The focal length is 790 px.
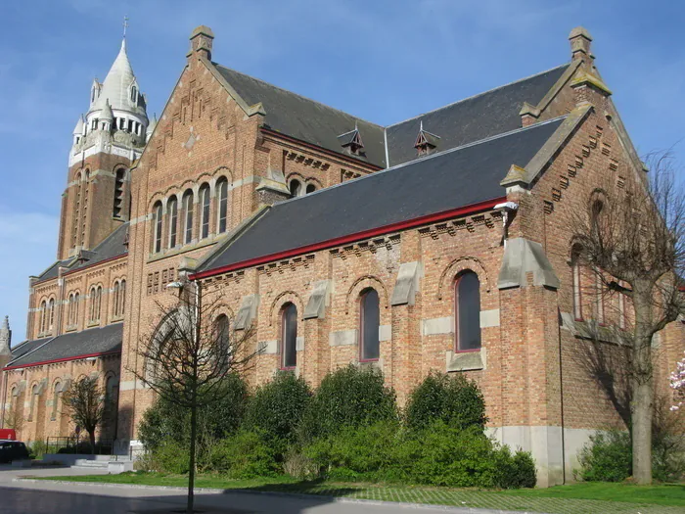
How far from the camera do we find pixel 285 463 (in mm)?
24062

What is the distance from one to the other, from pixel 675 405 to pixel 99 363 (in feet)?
111

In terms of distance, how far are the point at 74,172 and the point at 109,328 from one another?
2193 centimetres

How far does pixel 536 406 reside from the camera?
19375mm

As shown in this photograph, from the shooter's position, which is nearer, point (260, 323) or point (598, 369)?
point (598, 369)

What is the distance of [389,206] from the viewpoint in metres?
25.8

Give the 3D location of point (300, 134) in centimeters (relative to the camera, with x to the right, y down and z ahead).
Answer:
(-197, -578, 3712)

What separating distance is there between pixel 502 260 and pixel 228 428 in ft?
36.6

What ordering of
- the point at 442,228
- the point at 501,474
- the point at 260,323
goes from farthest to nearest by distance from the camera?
the point at 260,323, the point at 442,228, the point at 501,474

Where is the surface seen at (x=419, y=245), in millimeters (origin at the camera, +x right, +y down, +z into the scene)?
(2263, -346, 23125)

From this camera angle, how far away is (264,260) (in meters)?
28.1

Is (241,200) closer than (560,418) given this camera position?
No

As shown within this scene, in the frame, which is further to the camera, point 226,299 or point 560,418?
point 226,299

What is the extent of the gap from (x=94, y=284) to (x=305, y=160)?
84.8ft

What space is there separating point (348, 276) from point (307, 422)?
479cm

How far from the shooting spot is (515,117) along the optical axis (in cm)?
3481

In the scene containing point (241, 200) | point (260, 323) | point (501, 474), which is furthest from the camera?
point (241, 200)

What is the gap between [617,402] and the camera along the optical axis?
22.3 meters

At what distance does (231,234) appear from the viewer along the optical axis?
32.3 meters

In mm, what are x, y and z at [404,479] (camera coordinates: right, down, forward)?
(1578, 5641, 19938)

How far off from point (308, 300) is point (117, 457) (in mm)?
15779

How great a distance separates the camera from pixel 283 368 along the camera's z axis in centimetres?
2725

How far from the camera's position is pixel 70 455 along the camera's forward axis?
39.0 metres
